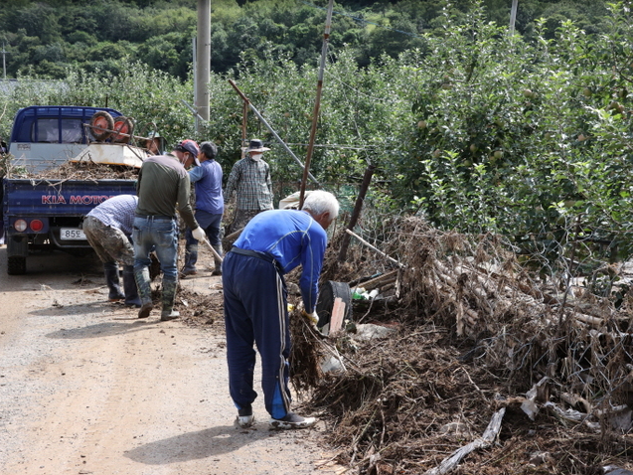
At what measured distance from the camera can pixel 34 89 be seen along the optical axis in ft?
103

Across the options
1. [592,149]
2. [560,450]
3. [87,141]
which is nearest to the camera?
[560,450]

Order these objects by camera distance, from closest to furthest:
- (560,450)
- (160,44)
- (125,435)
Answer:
1. (560,450)
2. (125,435)
3. (160,44)

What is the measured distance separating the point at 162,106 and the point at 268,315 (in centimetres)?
1343

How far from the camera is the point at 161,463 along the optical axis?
413 cm

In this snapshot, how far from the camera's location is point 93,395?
17.3 ft

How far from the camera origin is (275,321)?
176 inches

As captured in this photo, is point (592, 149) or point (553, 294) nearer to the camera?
point (553, 294)

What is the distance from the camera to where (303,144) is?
1183 centimetres

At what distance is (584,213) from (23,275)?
822 cm

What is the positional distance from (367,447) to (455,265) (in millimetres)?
1850

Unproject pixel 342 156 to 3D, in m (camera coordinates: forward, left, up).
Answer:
(11.44, -0.42, 1.30)

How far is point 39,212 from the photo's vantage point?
9420mm

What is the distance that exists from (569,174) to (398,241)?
6.07 feet

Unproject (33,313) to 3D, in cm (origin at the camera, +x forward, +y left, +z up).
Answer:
(795, 319, -85)

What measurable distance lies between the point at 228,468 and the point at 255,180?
6.37 meters

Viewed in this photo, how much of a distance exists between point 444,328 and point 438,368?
2.24 feet

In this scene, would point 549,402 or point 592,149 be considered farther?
point 592,149

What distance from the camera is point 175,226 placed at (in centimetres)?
771

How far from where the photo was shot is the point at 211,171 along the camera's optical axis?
32.4ft

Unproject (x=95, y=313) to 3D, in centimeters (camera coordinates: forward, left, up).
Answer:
(798, 249, -86)

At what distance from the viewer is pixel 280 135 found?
12.9m
